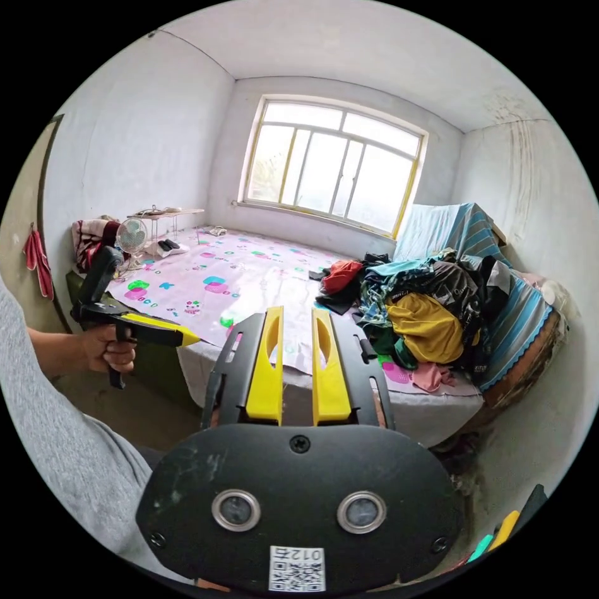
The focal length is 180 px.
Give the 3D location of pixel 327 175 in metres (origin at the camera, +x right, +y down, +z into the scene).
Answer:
(0.431, -1.947, 2.370)

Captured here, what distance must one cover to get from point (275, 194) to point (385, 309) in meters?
2.648

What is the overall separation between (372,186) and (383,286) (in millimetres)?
2035

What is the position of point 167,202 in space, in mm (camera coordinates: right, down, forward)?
(-1972, -1466, 1991)

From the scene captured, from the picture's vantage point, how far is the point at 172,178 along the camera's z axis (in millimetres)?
1875

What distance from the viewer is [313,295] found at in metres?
1.344

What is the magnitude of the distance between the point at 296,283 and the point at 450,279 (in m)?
1.139

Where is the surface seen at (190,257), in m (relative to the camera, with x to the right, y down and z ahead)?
(-1.054, -0.418, 1.510)

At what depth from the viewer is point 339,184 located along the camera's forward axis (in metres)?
2.388

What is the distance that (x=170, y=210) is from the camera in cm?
134.0

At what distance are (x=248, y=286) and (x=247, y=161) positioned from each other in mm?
2744

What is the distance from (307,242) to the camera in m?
2.778

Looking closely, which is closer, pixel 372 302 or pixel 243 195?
pixel 372 302

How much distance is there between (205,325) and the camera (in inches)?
31.51

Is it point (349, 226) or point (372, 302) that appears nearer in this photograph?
point (372, 302)

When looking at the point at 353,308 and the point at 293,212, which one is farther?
the point at 293,212

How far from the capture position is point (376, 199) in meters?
2.356

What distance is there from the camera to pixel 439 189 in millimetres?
1821

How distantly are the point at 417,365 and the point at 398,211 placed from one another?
8.149 ft

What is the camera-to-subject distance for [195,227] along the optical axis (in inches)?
103.49

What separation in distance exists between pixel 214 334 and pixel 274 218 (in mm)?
2473
